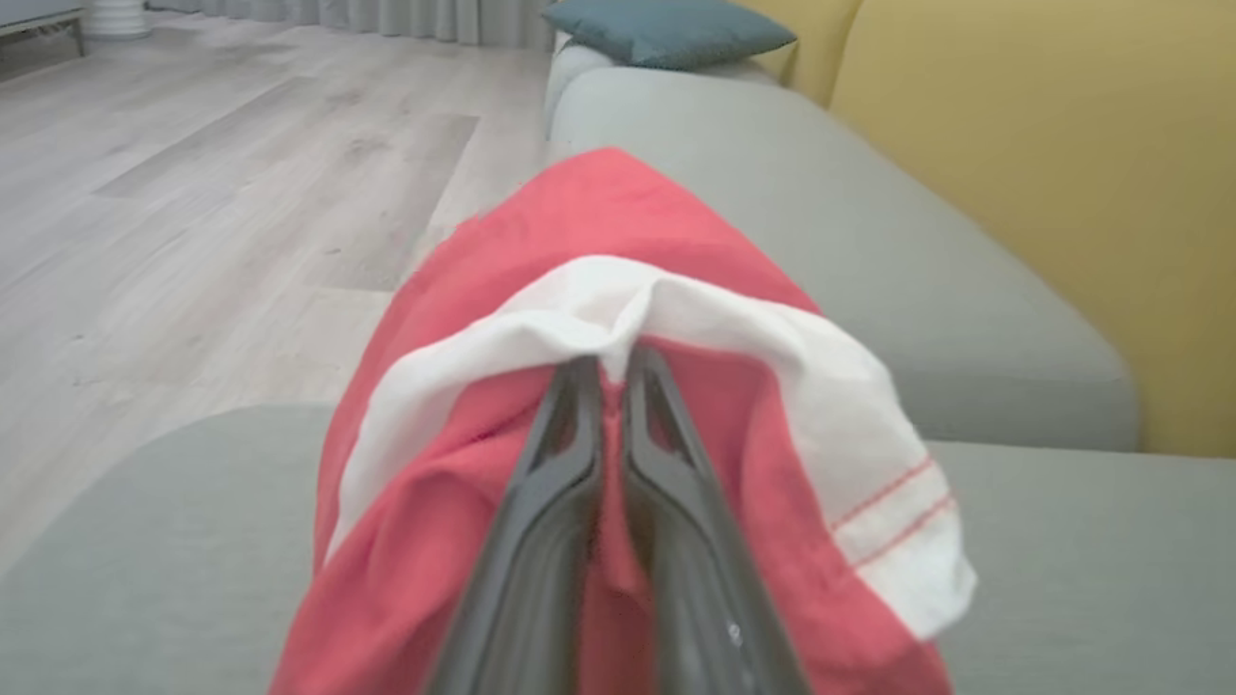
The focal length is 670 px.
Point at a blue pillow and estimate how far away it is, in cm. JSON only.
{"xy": [653, 26], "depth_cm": 150.8}
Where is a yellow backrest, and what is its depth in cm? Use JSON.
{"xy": [1190, 128], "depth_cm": 62.0}
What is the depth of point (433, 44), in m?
3.264
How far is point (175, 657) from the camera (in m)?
0.248
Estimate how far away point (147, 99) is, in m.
2.005
